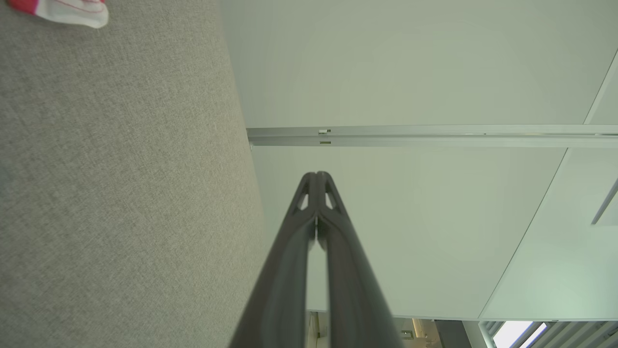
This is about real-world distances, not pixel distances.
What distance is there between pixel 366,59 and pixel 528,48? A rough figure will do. ~35 cm
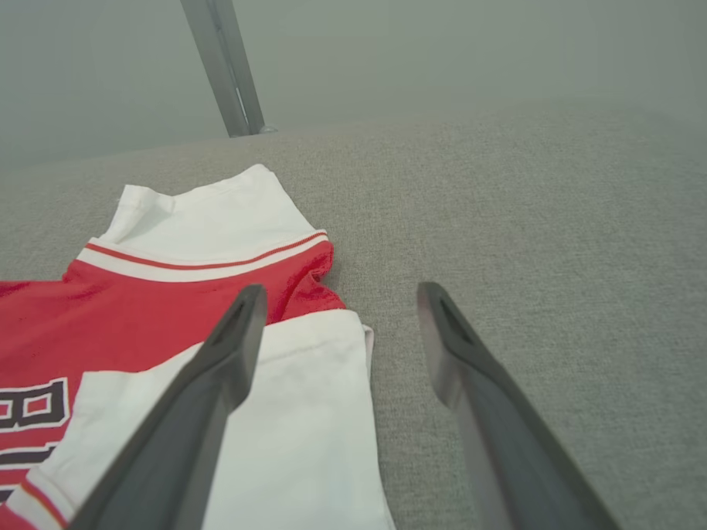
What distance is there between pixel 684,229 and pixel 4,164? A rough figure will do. ~98 cm
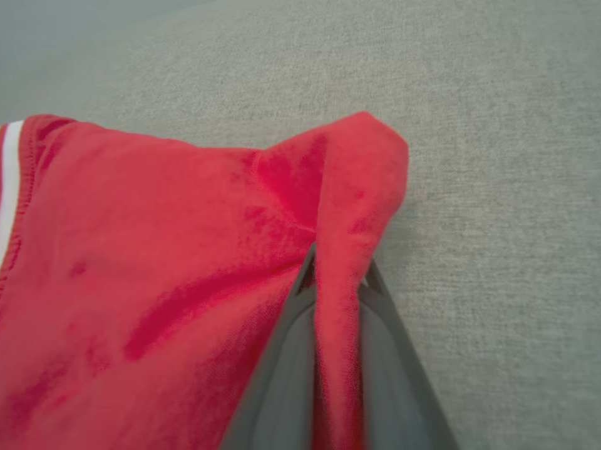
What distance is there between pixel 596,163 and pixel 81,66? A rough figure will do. ~40 cm
